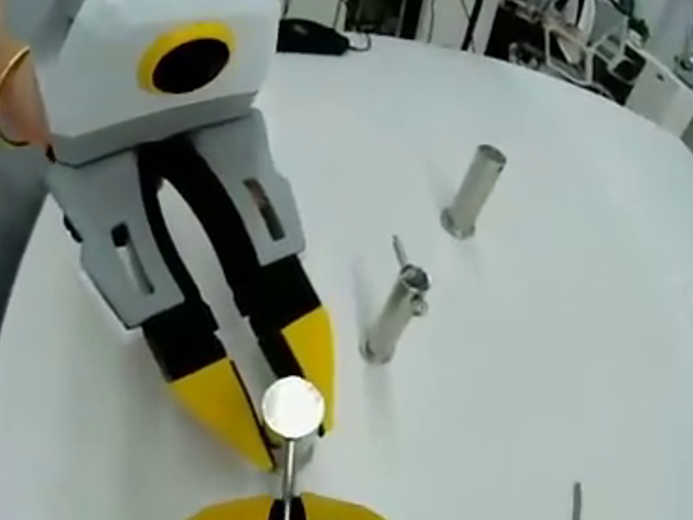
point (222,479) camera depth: 14.8 cm
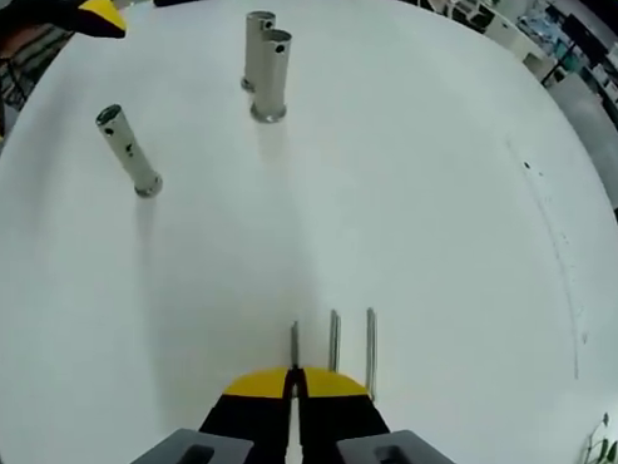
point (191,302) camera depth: 12.1 cm
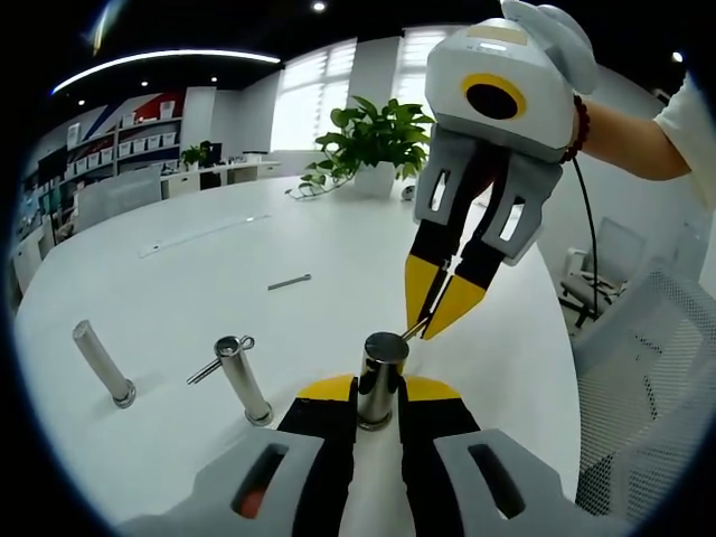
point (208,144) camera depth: 255.0 cm
